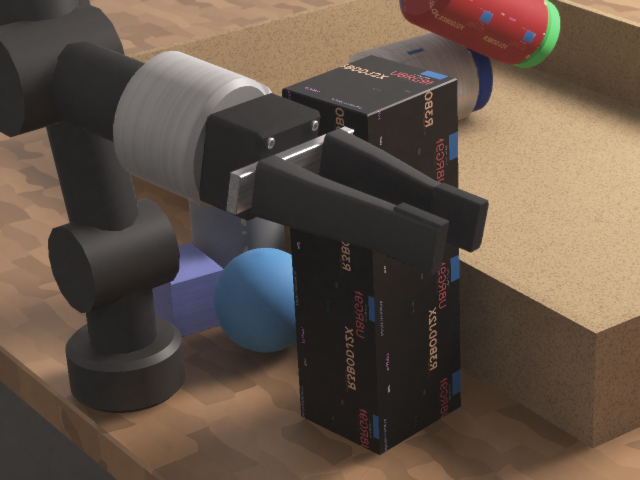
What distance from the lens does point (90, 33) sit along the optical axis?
32.32 inches

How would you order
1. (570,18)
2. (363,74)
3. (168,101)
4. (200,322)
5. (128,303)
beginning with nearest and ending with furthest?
(168,101), (363,74), (128,303), (200,322), (570,18)

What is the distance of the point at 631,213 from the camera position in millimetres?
1219

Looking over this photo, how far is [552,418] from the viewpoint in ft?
3.169

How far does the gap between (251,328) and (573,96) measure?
527mm

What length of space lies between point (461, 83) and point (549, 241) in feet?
0.726

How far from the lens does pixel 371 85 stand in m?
0.894

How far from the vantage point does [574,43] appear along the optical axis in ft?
4.782

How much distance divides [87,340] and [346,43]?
1.856 feet

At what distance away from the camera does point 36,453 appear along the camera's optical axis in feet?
7.141

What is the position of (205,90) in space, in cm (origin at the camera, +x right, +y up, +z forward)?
(-5.3, 6.9, 75.7)

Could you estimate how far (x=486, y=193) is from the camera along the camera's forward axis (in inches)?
49.77

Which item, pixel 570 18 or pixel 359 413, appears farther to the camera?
pixel 570 18

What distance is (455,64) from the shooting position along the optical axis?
1.353 m

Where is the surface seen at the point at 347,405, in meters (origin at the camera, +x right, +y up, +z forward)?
(0.016, -0.096, 0.950)

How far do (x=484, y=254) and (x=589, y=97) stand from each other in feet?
1.070

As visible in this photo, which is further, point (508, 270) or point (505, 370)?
point (508, 270)

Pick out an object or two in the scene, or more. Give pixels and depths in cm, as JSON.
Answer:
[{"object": "box", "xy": [368, 298], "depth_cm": 90.4}]
